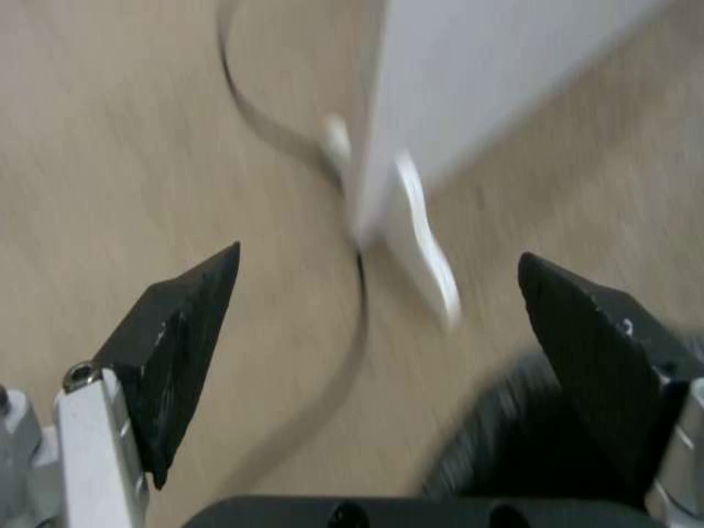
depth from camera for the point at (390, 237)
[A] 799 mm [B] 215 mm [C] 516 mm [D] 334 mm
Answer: [C] 516 mm
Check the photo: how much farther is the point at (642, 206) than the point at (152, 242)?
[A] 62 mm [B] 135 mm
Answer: [B] 135 mm
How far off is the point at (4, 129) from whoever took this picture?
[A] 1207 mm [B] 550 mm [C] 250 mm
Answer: [B] 550 mm
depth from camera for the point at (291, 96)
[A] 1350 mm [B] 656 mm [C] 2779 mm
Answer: [B] 656 mm
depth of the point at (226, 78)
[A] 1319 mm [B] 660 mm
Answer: [B] 660 mm
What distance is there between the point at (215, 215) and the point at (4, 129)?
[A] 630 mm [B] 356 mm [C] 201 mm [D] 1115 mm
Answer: [B] 356 mm
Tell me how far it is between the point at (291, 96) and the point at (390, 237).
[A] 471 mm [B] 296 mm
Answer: [B] 296 mm
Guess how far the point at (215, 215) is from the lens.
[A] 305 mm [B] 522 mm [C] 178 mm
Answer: [B] 522 mm
